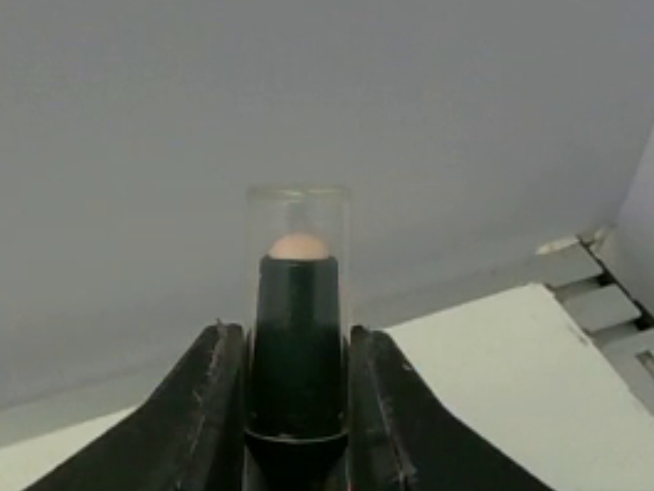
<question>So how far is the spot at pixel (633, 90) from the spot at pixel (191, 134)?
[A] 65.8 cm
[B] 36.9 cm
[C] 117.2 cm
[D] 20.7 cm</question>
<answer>D</answer>
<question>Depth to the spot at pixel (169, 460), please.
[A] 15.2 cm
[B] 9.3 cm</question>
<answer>B</answer>
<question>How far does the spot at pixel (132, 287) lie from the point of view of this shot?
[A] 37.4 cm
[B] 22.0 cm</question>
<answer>A</answer>
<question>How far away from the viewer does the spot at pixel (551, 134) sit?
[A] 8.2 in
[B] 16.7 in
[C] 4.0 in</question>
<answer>B</answer>
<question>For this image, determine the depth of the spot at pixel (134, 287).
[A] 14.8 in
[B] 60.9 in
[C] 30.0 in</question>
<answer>A</answer>
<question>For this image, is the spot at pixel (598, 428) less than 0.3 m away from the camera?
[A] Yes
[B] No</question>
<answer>B</answer>
